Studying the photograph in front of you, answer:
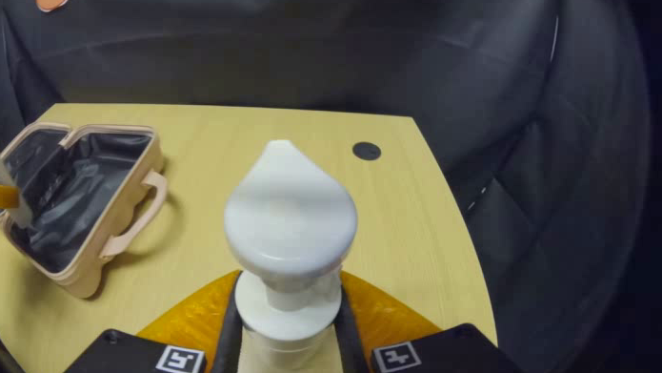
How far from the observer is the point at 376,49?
0.620m

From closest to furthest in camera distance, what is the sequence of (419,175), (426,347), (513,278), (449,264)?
(426,347) → (449,264) → (419,175) → (513,278)

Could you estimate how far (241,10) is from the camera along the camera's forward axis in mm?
522

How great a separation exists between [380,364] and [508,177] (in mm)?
1078

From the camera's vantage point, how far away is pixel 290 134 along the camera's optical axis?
1.983 feet

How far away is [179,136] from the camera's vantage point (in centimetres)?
55.7

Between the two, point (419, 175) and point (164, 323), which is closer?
point (164, 323)

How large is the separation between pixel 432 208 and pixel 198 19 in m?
0.616

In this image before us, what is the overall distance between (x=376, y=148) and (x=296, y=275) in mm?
548

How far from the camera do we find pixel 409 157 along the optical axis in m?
0.594

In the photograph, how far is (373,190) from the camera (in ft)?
1.690

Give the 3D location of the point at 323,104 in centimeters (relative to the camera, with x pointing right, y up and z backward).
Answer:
(-1.4, 21.8, -71.5)

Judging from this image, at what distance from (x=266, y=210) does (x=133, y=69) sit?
0.732m

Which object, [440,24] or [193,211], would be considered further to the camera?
[440,24]

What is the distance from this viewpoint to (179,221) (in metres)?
0.409

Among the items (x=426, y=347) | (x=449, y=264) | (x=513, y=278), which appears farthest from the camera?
(x=513, y=278)

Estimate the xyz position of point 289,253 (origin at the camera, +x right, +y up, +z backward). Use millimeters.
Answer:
(-10, -19, -76)

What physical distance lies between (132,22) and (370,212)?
0.666 m

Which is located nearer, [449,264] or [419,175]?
[449,264]

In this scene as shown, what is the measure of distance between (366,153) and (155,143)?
1.226 feet

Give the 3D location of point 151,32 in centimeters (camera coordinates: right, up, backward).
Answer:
(-38.4, 38.4, -53.0)

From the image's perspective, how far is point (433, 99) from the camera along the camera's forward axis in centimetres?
73.6

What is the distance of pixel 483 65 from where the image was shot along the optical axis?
0.672 meters
